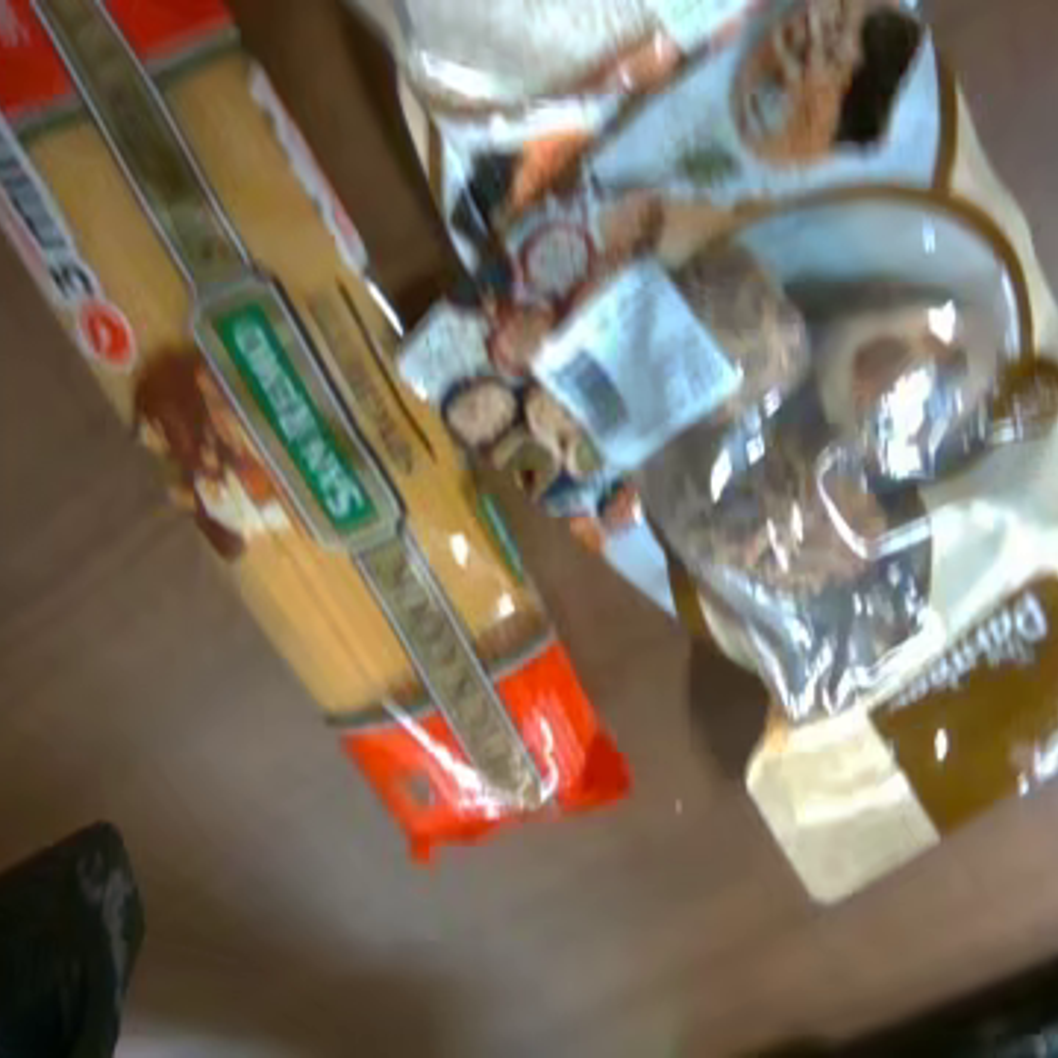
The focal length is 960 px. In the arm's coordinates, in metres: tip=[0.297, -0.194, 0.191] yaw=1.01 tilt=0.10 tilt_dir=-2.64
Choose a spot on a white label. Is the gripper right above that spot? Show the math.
White label: pixel (633, 365)
Where the gripper would land: (667, 418)
Gap right in the picture: about -0.010 m
Gap up in the picture: about 0.014 m
Picture right, in the arm's axes = (cos(yaw), sin(yaw)) = (cos(1.01), sin(1.01)) = (0.532, 0.847)
Picture up, in the arm's axes = (-sin(yaw), cos(yaw)) = (-0.847, 0.532)
Move = gap right * picture right + gap up * picture up = -0.010 * (0.532, 0.847) + 0.014 * (-0.847, 0.532) = (-0.017, -0.001) m
Target = tip + move = (0.297, -0.194) + (-0.017, -0.001) = (0.280, -0.195) m
Length of the move = sqrt((-0.017)^2 + (-0.001)^2) = 0.017 m
Lined up (within 0.02 m)? 0.017 < 0.02, so yes
